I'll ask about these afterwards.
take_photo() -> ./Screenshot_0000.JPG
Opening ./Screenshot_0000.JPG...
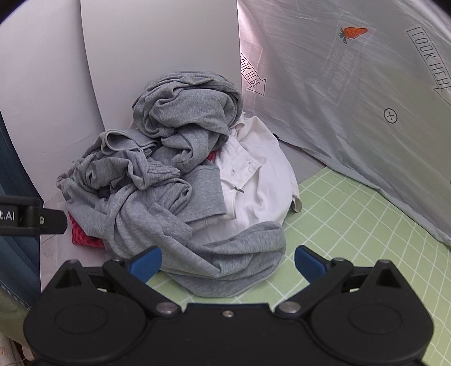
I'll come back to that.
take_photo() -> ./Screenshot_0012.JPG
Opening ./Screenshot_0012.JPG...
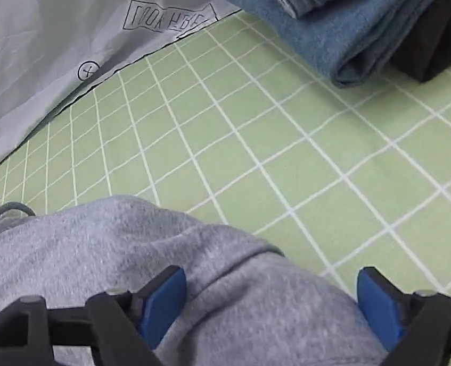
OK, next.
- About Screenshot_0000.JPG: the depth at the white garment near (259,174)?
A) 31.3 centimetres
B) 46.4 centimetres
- A
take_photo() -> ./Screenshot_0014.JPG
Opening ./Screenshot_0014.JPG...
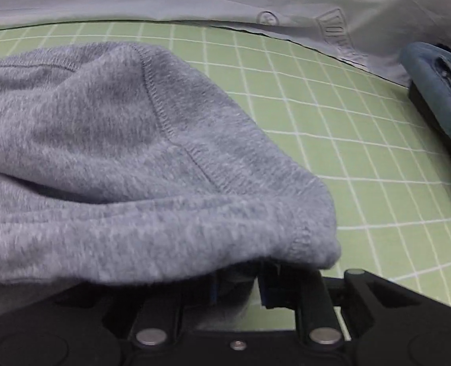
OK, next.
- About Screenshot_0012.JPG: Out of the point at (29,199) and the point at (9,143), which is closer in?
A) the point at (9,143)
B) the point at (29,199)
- B
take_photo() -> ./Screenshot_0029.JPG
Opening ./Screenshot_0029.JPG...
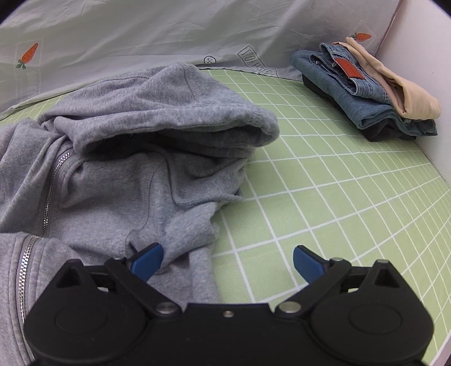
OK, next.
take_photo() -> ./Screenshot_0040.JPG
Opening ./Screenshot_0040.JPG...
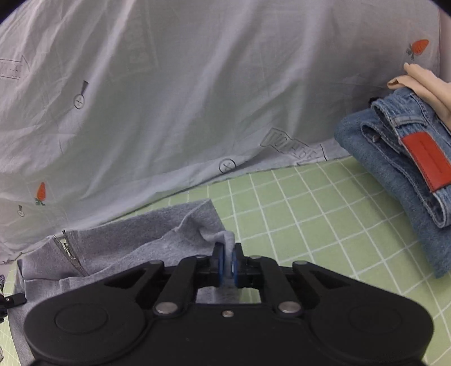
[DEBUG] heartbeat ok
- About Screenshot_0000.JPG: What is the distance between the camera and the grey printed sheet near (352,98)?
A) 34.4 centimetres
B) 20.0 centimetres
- A
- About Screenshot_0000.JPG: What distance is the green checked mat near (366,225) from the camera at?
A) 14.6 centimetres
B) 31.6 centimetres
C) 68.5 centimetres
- B
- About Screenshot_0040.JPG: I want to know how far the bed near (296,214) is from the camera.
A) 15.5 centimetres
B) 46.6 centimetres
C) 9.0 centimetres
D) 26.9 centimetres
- D
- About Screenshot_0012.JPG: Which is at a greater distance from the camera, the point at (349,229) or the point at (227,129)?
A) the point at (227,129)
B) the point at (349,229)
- A
